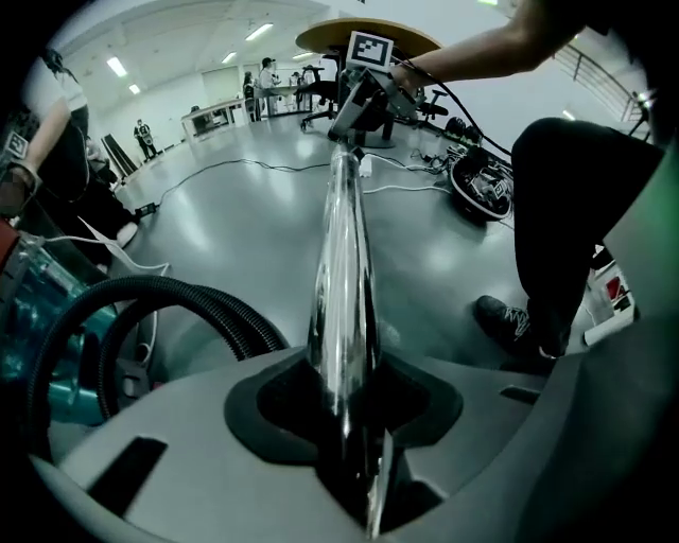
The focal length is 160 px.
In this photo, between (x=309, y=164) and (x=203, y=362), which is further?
(x=309, y=164)

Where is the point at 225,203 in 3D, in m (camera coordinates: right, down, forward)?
(-0.436, -0.250, 0.516)

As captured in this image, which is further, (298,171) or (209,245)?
(298,171)

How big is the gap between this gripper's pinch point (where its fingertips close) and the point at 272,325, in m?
0.228

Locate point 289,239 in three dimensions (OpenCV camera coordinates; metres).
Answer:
(-0.135, -0.078, 0.418)

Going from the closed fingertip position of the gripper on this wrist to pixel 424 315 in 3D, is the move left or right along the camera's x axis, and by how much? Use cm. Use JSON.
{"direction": "right", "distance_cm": 17.9}

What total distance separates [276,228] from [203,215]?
33.5 cm

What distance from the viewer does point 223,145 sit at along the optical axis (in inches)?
42.75

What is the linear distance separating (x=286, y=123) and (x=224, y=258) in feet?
7.075

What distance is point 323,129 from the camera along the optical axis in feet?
4.105

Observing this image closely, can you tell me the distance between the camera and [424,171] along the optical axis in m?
0.781

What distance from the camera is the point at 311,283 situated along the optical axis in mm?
347

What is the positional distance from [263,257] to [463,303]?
1.677ft

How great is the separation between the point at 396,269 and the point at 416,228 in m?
0.192

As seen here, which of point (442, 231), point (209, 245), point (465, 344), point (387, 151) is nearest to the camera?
point (465, 344)

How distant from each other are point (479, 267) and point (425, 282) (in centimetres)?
22.4

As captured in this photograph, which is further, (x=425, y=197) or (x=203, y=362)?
(x=425, y=197)

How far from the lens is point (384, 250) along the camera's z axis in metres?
0.413

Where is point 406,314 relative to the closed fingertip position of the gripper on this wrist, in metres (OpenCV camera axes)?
(0.136, 0.045, 0.207)

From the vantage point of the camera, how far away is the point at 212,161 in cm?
83.4

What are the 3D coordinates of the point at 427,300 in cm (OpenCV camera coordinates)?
(20.1, 7.5, 33.6)

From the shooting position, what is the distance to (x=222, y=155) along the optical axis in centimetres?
89.7

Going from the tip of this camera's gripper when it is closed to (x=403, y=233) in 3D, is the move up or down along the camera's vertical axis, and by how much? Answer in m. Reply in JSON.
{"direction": "up", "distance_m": 0.156}

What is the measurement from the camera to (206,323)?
10.80 inches

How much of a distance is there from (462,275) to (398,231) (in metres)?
0.222

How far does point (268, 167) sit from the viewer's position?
0.700 metres

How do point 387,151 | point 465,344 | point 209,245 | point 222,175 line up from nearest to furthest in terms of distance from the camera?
point 465,344 < point 209,245 < point 222,175 < point 387,151
